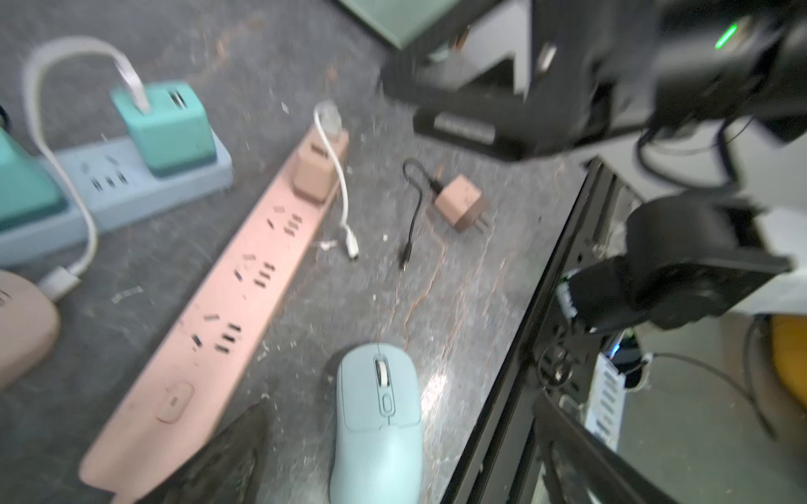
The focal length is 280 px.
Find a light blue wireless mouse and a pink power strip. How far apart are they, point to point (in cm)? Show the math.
Light blue wireless mouse: pixel (376, 475), depth ≈ 16.6 cm
Pink power strip: pixel (166, 417), depth ≈ 14.6 cm
Gap across the image ≈ 11.5 cm
Depth gap = 16.6 - 14.6 = 2.0 cm
Straight-line distance = sqrt(gap across the image^2 + depth gap^2) = sqrt(11.5^2 + 2.0^2) = 11.7 cm
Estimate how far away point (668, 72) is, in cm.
12.0
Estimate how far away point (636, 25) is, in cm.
10.0
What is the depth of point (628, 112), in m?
0.107
